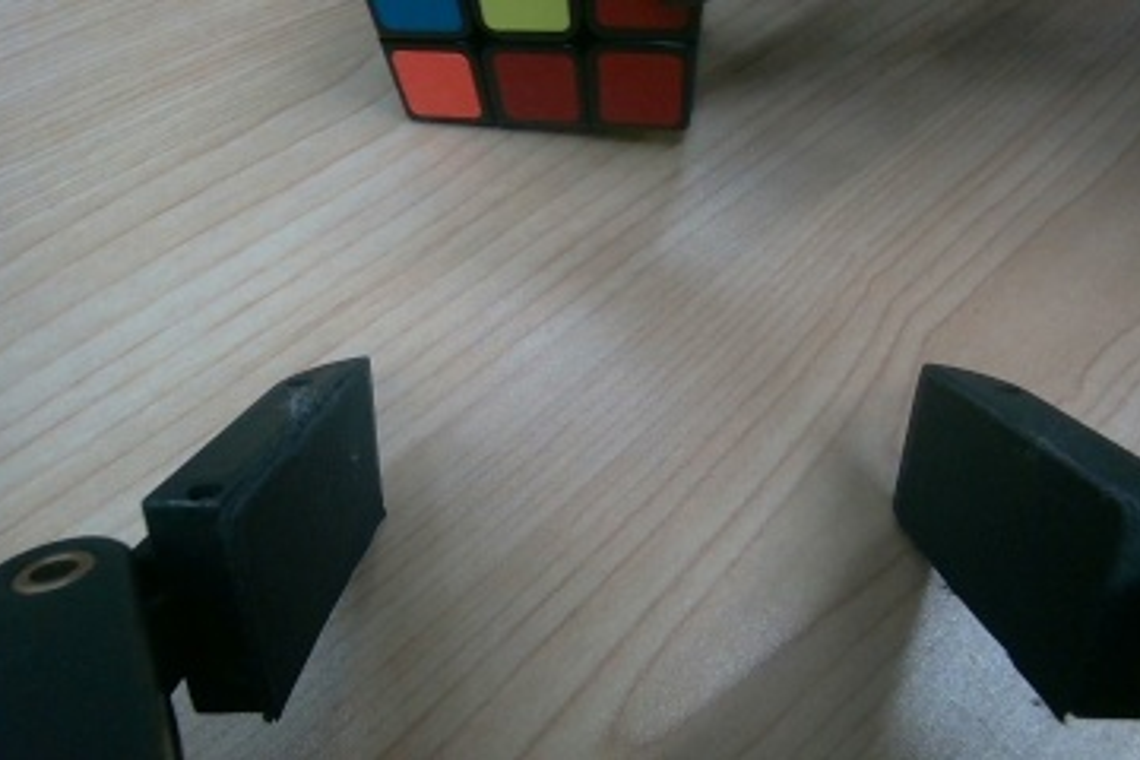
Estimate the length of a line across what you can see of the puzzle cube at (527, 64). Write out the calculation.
Actual size: about 5.4 cm
Edges: (391, 64), (691, 64)
Size in the image = 691 - 391 = 300 px
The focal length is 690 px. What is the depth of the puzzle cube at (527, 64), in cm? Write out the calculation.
Distance from the camera = focal length * actual size / size in the image = 690 * 5.4 / 300 = 12.4 cm
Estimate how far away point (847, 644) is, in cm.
9.2
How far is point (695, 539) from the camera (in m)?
0.099
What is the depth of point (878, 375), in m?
0.111
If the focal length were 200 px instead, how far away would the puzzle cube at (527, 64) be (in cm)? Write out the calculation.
Distance from the camera = focal length * actual size / size in the image = 200 * 5.4 / 300 = 3.6 cm
